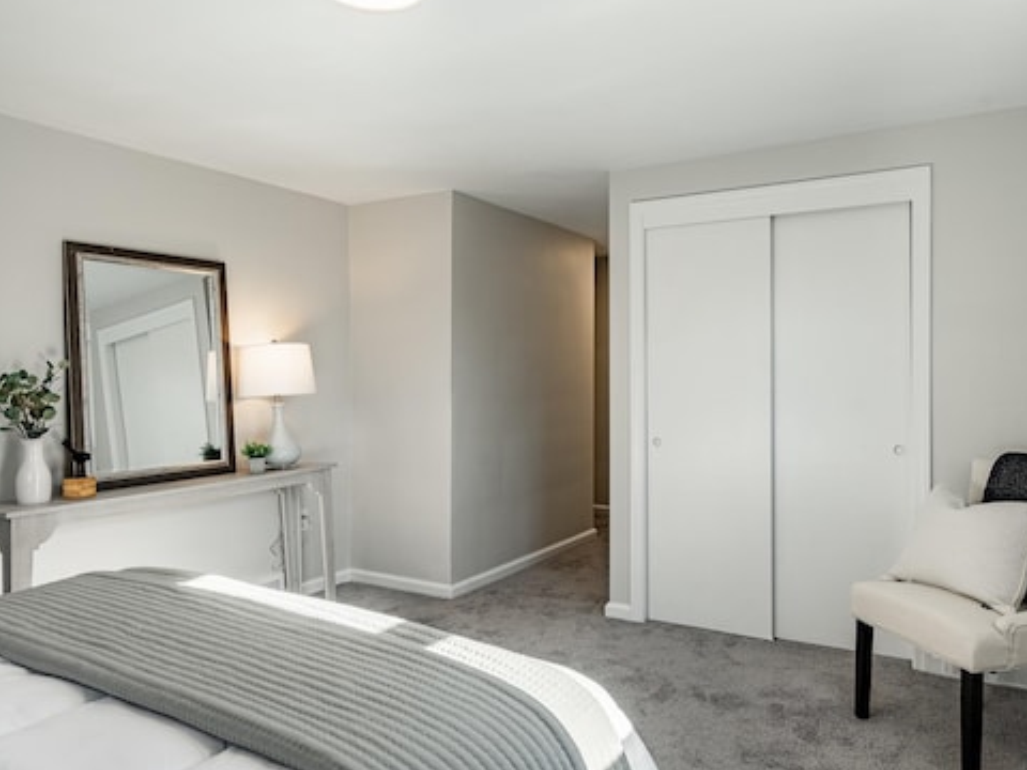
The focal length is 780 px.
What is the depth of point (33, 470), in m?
3.00
